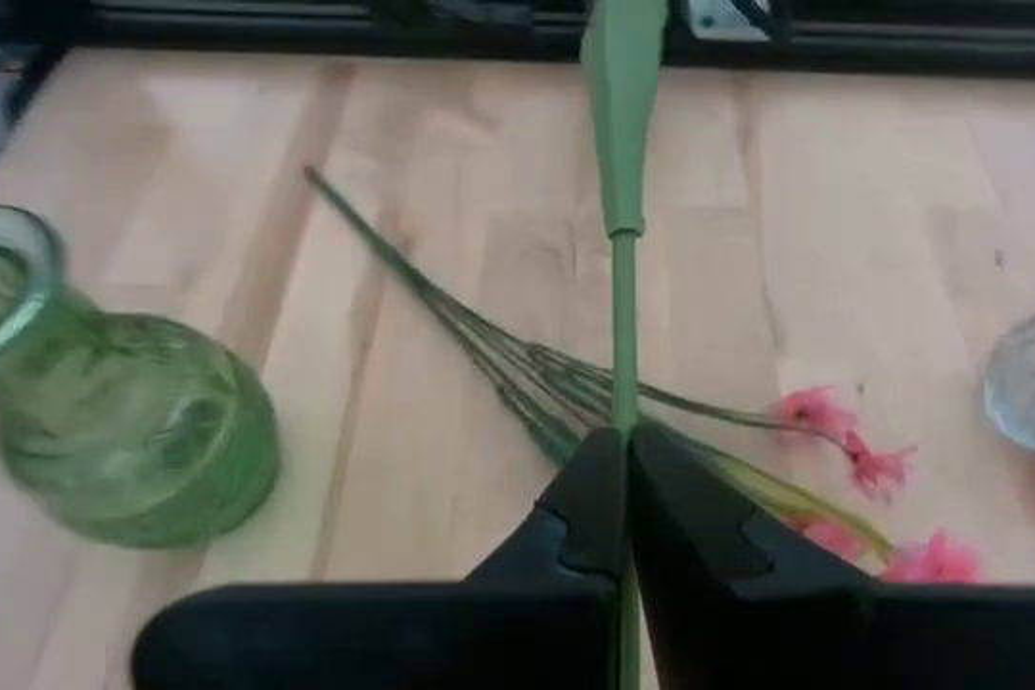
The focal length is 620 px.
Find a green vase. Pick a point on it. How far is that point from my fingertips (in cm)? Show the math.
Where the fingertips would meet: at (628, 453), depth ≈ 10.9 cm
Green vase: at (117, 414), depth ≈ 17.6 cm
Forward = object depth - fingertip depth = 17.6 - 10.9 = 6.7 cm
Right of the fingertips ≈ -14.0 cm
Down from the fingertips ≈ 0.1 cm
Distance = √(forward² + right² + down²) = √(6.7² + (-14.0)² + 0.1²) = 15.5 cm
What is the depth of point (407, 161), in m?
0.345
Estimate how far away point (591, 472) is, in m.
0.086
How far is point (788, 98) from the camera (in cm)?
38.0
